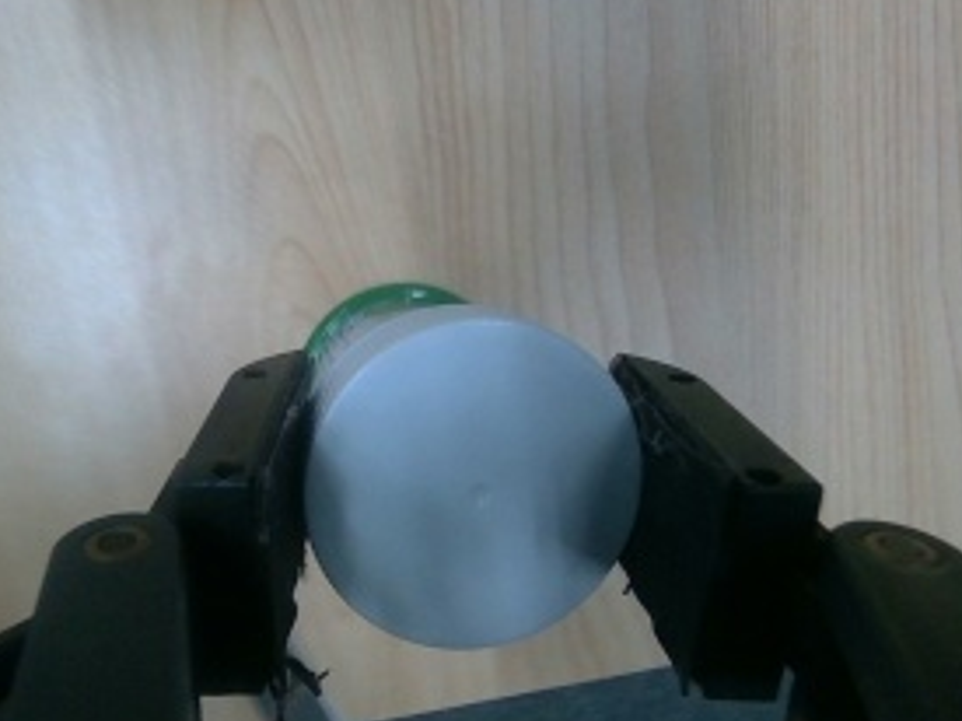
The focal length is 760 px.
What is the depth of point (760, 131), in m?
0.222
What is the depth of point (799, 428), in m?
0.246
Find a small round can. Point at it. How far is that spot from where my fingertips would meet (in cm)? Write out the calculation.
Where the fingertips would meet: pixel (443, 439), depth ~ 11.2 cm
Small round can: pixel (467, 495), depth ~ 8.6 cm
Forward = object depth - fingertip depth = 8.6 - 11.2 = -2.6 cm
Right of the fingertips ~ 0.1 cm
Down from the fingertips ~ 0.4 cm
Total distance = sqrt(forward**2 + right**2 + down**2) = sqrt((-2.6)**2 + 0.1**2 + 0.4**2) = 2.6 cm
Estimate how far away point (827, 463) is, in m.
0.250
